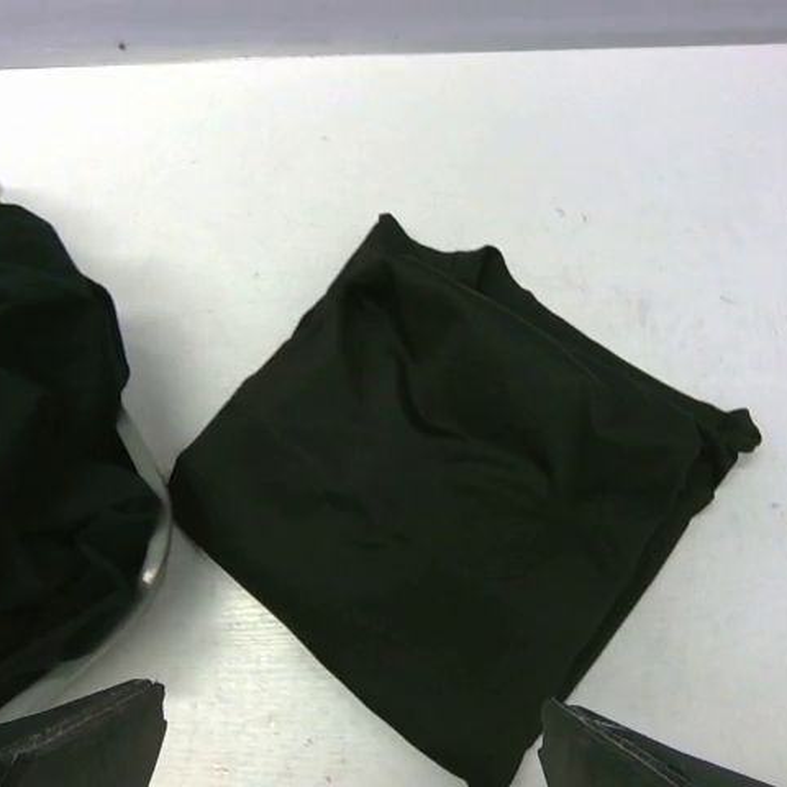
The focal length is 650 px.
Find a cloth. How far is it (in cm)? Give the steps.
Pixel: (445, 484)
Endpoints: (273, 354), (625, 612)
Size in the image = sqrt((625 - 273)^2 + (612 - 354)^2) = 436 px
Physical size ≈ 22.2 cm
Depth = focal length * physical size / size in the image = 650 * 22.2 / 436 = 33.1 cm
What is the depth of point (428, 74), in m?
0.484
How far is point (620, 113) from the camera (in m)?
0.457
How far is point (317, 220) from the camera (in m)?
0.432
